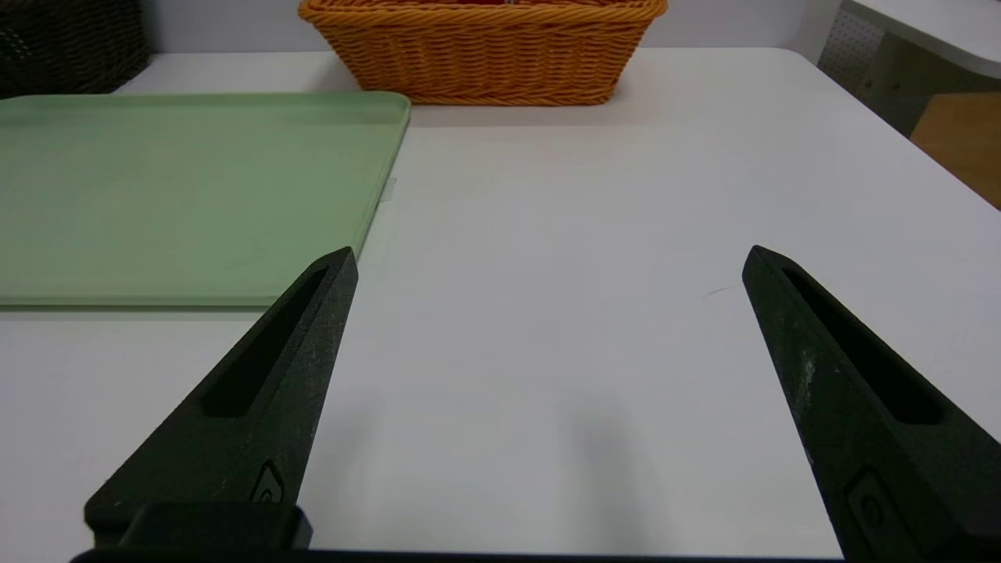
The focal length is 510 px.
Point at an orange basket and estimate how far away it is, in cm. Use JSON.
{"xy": [446, 51], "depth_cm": 41.0}
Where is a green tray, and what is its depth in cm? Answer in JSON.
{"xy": [178, 196], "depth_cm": 34.7}
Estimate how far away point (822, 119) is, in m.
0.430
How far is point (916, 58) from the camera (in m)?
0.751
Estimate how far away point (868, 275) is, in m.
0.279
